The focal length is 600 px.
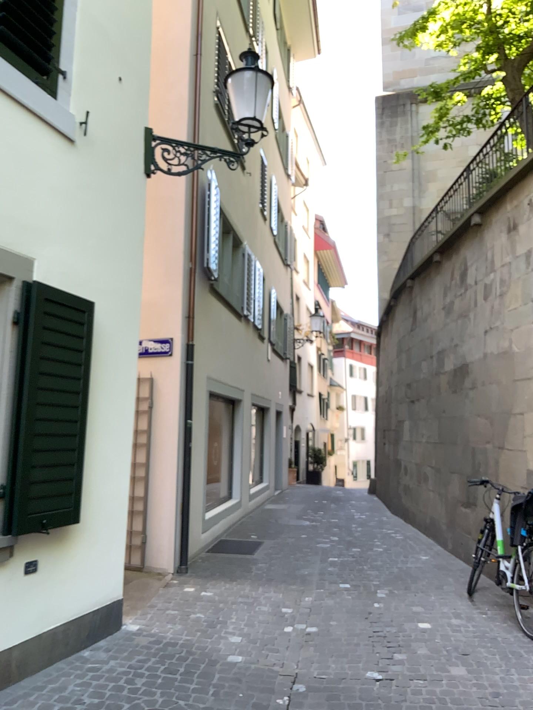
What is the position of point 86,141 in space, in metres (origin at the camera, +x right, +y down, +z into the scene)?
(-1.32, -1.54, 4.34)

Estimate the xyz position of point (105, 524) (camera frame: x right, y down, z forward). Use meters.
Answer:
(-1.22, 1.29, 4.50)

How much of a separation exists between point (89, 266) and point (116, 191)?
2.64 ft

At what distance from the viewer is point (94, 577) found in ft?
14.2

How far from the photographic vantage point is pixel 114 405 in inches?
181

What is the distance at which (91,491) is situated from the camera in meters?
4.34

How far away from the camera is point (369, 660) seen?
409 cm

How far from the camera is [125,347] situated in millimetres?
4789

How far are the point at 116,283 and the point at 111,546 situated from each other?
204cm

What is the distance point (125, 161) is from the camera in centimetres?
496

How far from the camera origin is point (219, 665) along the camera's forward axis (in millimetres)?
3977

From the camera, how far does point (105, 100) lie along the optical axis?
459 cm

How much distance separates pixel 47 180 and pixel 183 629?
3.44m

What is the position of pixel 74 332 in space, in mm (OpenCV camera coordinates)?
(-1285, -135, 3986)

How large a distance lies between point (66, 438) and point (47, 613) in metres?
1.12

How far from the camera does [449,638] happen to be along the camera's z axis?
444 centimetres
